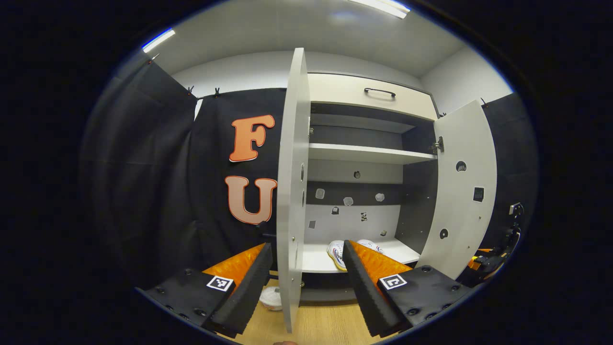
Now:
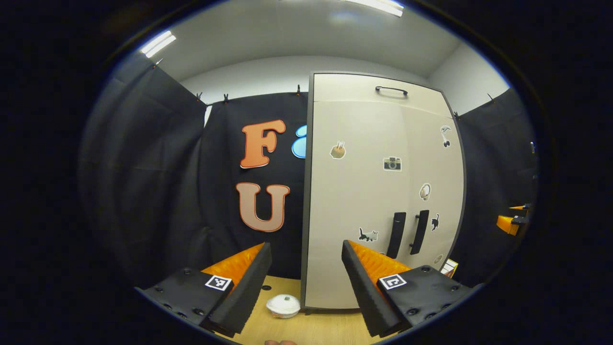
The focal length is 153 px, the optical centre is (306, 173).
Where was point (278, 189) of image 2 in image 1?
[266, 182]
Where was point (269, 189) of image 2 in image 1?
[257, 182]
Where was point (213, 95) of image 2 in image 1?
[204, 89]
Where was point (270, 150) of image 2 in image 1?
[259, 144]
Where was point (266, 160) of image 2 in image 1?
[254, 154]
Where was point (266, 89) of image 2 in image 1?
[258, 83]
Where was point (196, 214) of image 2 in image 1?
[186, 208]
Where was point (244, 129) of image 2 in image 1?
[234, 123]
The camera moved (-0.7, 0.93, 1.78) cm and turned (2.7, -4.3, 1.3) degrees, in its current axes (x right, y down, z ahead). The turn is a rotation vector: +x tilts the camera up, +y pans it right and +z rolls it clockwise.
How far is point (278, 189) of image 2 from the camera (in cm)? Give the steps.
Match in image 1: (266, 182)
Lens distortion: small
Without the rotation = (266, 182) rotated by (-2.7, 4.3, -1.3) degrees = (278, 190)
Parallax in y = 190 - 189 = 1 px, too small to triangulate
Depth ≈ 82.1 cm
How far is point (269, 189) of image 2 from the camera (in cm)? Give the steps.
Match in image 1: (257, 182)
Lens distortion: small
Without the rotation = (257, 182) rotated by (-2.7, 4.3, -1.3) degrees = (270, 190)
Parallax in x = 270 - 269 = 1 px, too small to triangulate
Depth ≈ 82.3 cm
